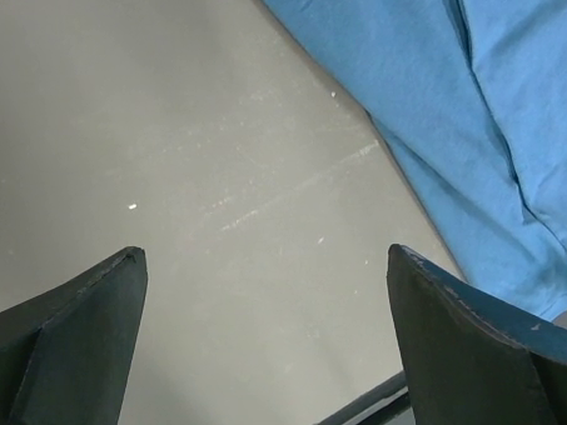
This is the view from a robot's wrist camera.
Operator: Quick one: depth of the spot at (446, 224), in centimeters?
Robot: The camera is 34.2 cm from the spot at (446, 224).
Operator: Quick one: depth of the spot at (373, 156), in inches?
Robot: Around 12.1 in.
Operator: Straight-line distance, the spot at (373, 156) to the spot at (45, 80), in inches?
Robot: Close to 7.5 in.
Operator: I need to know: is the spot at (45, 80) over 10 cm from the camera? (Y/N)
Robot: Y
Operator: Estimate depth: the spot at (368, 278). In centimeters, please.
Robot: It's 34.2 cm away.
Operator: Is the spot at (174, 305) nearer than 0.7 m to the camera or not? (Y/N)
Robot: Y
